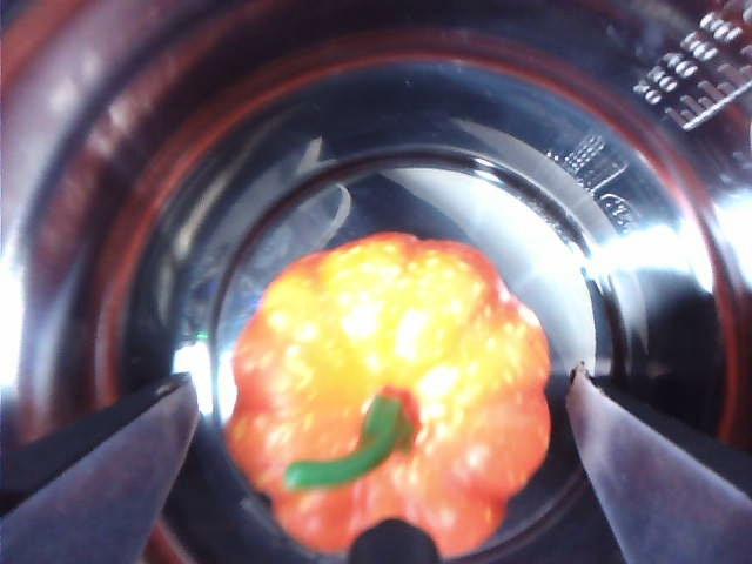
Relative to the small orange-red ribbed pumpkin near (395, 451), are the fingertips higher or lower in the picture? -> higher
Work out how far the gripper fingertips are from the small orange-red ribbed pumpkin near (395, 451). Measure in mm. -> 31 mm
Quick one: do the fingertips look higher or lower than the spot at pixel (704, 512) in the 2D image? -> higher
